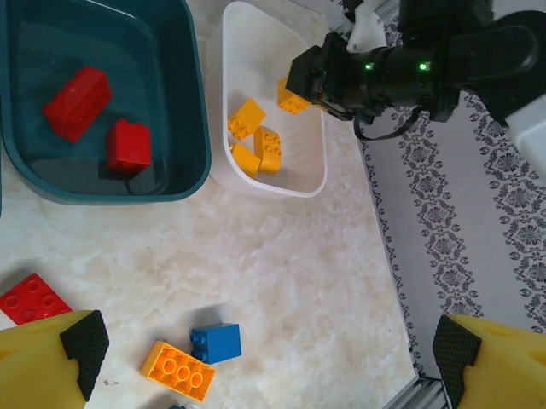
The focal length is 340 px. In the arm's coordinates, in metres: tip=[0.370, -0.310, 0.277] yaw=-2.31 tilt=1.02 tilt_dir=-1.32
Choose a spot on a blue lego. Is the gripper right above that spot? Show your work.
Blue lego: at (217, 342)
Spot straight below the gripper: (62, 324)
Offset right in the picture ~ 0.132 m
Offset up in the picture ~ -0.015 m
Picture right, in the arm's axes = (cos(yaw), sin(yaw)) = (cos(-2.31), sin(-2.31)) = (-0.674, -0.739)
Picture up, in the arm's axes = (-sin(yaw), cos(yaw)) = (0.739, -0.674)
Move = offset right * picture right + offset up * picture up = 0.132 * (-0.674, -0.739) + (-0.015) * (0.739, -0.674) = (-0.100, -0.087) m
New position = tip + move = (0.370, -0.310) + (-0.100, -0.087) = (0.270, -0.397) m
Length of the move = sqrt((-0.100)**2 + (-0.087)**2) = 0.133 m
Lined up (within 0.02 m)? 0.133 >= 0.02, so no
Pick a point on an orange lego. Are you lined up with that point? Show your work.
Orange lego: at (169, 366)
Spot straight below the gripper: (62, 324)
Offset right in the picture ~ 0.091 m
Offset up in the picture ~ -0.036 m
Picture right, in the arm's axes = (cos(yaw), sin(yaw)) = (cos(-2.31), sin(-2.31)) = (-0.674, -0.739)
Picture up, in the arm's axes = (-sin(yaw), cos(yaw)) = (0.739, -0.674)
Move = offset right * picture right + offset up * picture up = 0.091 * (-0.674, -0.739) + (-0.036) * (0.739, -0.674) = (-0.088, -0.043) m
New position = tip + move = (0.370, -0.310) + (-0.088, -0.043) = (0.282, -0.353) m
Length of the move = sqrt((-0.088)**2 + (-0.043)**2) = 0.098 m
Lined up (within 0.02 m)? 0.098 >= 0.02, so no
